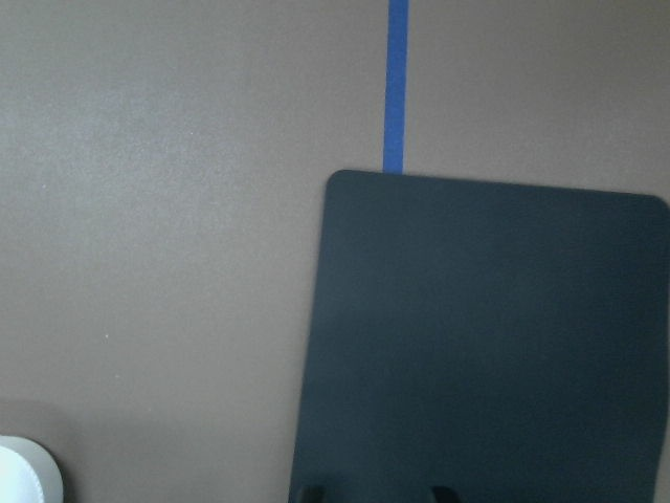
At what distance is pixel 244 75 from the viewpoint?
24.9cm

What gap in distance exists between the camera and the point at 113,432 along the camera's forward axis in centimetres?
24.4

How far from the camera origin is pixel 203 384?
0.797 ft

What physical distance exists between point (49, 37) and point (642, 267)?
1.059 ft

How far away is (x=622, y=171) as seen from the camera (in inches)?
9.12

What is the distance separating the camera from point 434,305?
23.5 centimetres

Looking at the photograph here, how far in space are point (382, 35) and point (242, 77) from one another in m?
0.075

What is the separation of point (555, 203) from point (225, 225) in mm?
163

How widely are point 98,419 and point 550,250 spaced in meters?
0.239

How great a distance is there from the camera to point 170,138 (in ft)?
0.818

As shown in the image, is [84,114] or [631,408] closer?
[631,408]

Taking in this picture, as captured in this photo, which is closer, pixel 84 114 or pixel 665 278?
pixel 665 278

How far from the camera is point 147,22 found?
0.832 ft

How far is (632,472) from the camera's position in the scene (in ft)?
0.735

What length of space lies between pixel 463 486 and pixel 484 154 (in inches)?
6.31

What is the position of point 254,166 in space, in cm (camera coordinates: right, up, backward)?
(-4.1, 4.3, -24.6)

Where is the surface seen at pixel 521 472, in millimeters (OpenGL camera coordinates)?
(88, -105, -228)

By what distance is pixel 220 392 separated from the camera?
0.794ft

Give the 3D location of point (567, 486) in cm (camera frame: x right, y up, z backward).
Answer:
(10.9, -11.1, -22.6)

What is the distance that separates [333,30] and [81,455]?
0.823ft
